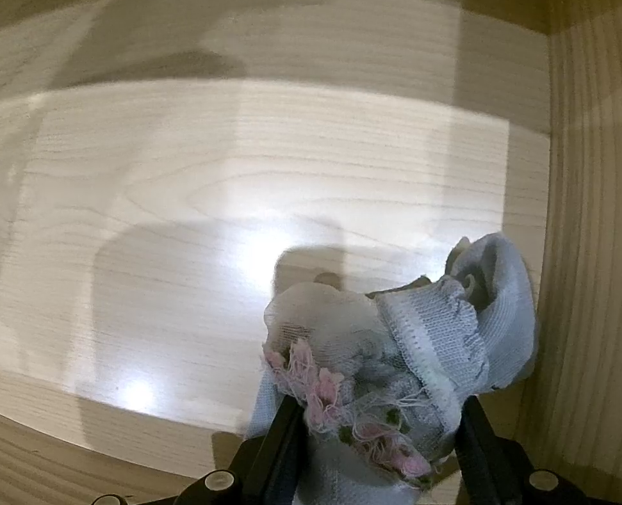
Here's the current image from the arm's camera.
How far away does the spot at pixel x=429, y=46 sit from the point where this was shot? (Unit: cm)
About 14.3 cm.
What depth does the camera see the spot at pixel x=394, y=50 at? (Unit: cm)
About 14.3 cm.
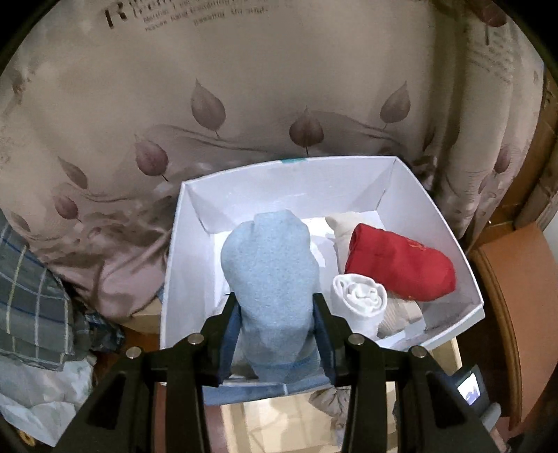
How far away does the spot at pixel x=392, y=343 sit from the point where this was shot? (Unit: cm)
About 22.5 cm.
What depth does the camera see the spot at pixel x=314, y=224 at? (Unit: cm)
About 33.7 cm.
